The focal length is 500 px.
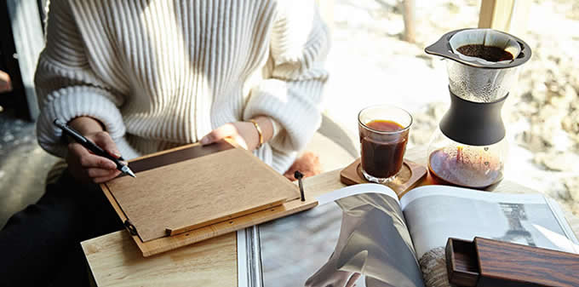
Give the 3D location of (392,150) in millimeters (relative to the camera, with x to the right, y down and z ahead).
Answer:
(149, 10, 721)

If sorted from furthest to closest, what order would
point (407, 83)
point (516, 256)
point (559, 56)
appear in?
point (407, 83) > point (559, 56) > point (516, 256)

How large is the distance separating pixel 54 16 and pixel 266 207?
64cm

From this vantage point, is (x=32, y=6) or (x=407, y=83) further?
(x=32, y=6)

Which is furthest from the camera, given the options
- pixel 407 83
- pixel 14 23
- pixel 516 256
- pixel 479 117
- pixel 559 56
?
pixel 14 23

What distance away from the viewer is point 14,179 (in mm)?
1880

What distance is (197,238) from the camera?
2.02 feet

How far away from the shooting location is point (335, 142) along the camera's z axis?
1.26m

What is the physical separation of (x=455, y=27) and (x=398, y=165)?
0.65m

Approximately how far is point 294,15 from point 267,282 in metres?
0.64

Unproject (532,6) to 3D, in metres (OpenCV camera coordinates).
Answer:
(0.52, -0.29, 1.05)

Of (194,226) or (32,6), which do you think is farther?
(32,6)

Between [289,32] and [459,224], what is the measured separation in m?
0.58

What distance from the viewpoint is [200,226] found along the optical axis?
628mm

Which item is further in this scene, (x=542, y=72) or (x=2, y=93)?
(x=2, y=93)

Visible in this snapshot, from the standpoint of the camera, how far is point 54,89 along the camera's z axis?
41.6 inches

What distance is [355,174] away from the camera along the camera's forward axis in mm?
772

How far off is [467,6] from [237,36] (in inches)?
22.2

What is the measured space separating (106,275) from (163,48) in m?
0.55

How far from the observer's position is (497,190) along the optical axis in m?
0.73

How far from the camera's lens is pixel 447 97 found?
1.36 meters

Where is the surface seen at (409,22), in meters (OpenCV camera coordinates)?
(0.33, -0.33, 1.37)

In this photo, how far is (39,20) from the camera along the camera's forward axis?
2.08m
